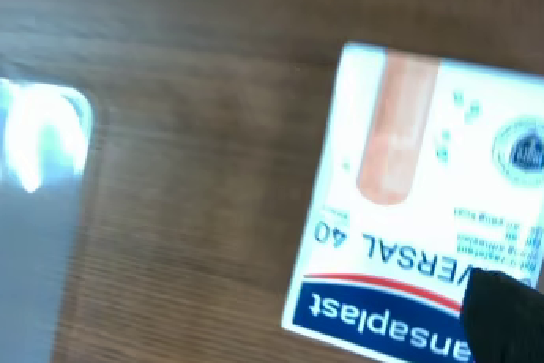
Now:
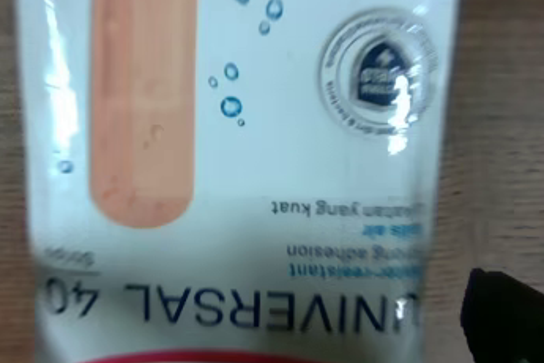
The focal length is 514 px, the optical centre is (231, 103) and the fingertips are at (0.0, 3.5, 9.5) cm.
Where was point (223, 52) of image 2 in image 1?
[442, 125]
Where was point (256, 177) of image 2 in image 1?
[448, 192]
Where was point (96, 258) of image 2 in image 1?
[350, 215]
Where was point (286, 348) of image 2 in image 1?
[446, 291]
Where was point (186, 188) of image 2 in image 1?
[407, 189]
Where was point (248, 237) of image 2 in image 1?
[436, 222]
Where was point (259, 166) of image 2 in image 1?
[451, 186]
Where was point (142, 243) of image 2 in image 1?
[377, 213]
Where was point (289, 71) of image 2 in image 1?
[477, 140]
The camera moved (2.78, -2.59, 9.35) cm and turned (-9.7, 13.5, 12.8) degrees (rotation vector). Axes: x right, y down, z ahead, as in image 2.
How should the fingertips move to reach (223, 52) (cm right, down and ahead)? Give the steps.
Same point in image 1: (442, 125)
Lens distortion: small
Without the rotation = (442, 125) rotated by (9.7, -13.5, -12.8) degrees = (303, 7)
Parallax in x = 303 - 223 = 80 px
Pixels from centre = 303 - 231 = 72 px
Depth = (focal length * move right - pixels from centre * move ahead) / parallax = (514 * 2.78 - 72 * 9.35) / 80 = (1428.92 - 673.2) / 80 = 755.72 / 80 = 9.4 cm
Right of the camera = (x - centre x) * depth / focal length = (223 - 231) * 9.4 / 514 = -0.1 cm
Down from the camera = (y - centre y) * depth / focal length = (52 - 103) * 9.4 / 514 = -0.9 cm
From the fingertips = (right, down, depth) - fingertips = (-0.1, -0.9, 9.4) - (0.0, 3.5, 9.5) = (-0.1, -4.4, -0.1) cm
If I closed now, would that point be between the fingertips? no
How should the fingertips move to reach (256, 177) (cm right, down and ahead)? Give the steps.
Same point in image 1: (448, 192)
Lens distortion: small
Without the rotation = (448, 192) rotated by (9.7, -13.5, -12.8) degrees = (319, 68)
Parallax in y = 68 - 177 = -109 px
Pixels from centre = 68 - 103 = -35 px
Depth = (focal length * move down - pixels from centre * move ahead) / parallax = (514 * (-2.59) - (-35) * 9.35) / (-109) = (-1331.26 - (-327.25)) / (-109) = -1004.01 / (-109) = 9.2 cm
Right of the camera = (x - centre x) * depth / focal length = (256 - 231) * 9.2 / 514 = 0.4 cm
Down from the camera = (y - centre y) * depth / focal length = (177 - 103) * 9.2 / 514 = 1.3 cm
From the fingertips = (right, down, depth) - fingertips = (0.4, 1.3, 9.2) - (0.0, 3.5, 9.5) = (0.4, -2.2, -0.3) cm
If I closed now, would that point be between the fingertips? no
